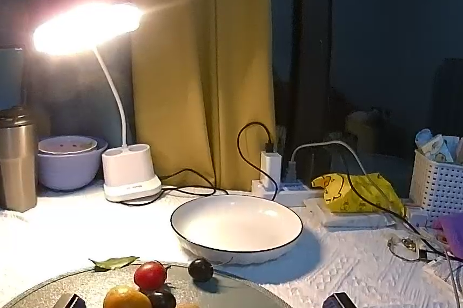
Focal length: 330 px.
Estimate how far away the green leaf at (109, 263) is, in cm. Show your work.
True span ≈ 4.9 cm
Edges: (94, 265), (134, 262)
Span in pixels = √((134 − 94)² + (265 − 262)²) = 40 px
Depth = focal length × true span ÷ span in pixels = 330 × 4.9 ÷ 40 = 40.4 cm
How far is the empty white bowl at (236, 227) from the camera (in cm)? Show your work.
True span ≈ 17.4 cm
Edges: (172, 228), (302, 231)
Span in pixels = √((302 − 172)² + (231 − 228)²) = 130 px
Depth = focal length × true span ÷ span in pixels = 330 × 17.4 ÷ 130 = 44.2 cm
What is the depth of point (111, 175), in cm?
59.6
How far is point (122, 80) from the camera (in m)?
0.585
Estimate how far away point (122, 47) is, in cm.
55.3
